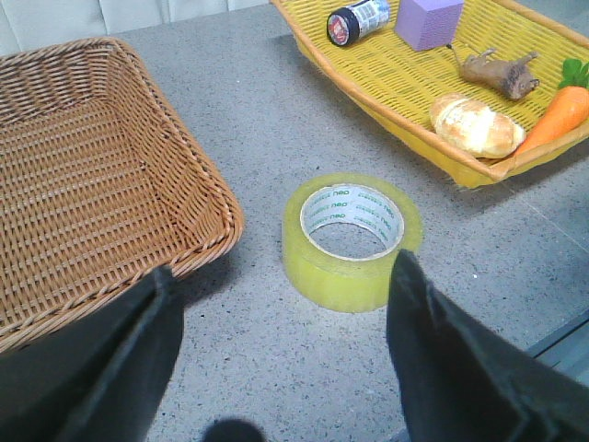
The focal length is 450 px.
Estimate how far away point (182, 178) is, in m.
0.382
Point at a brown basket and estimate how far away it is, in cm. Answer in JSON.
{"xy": [113, 195], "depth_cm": 41.3}
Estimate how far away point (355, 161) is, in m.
0.475
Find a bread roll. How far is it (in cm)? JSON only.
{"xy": [465, 122], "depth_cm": 43.3}
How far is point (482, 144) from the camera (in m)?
0.435
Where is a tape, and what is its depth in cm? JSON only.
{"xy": [340, 283], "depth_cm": 32.6}
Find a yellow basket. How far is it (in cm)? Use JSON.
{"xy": [393, 82], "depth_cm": 57.3}
